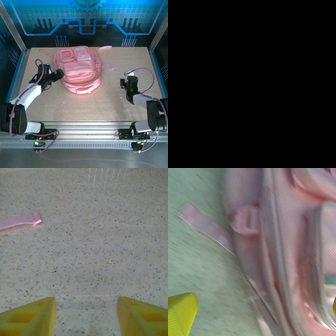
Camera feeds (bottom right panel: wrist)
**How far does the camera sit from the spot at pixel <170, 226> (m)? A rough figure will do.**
0.19 m.

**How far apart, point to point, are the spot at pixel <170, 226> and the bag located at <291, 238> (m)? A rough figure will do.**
0.16 m.

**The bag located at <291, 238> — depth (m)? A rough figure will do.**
0.14 m.

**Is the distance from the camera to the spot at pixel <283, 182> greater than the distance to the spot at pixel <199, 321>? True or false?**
False.

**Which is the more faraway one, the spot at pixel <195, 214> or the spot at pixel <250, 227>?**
The spot at pixel <195, 214>.

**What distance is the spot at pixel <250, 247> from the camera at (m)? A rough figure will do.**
0.17 m.

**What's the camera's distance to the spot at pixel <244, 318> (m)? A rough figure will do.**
0.21 m.

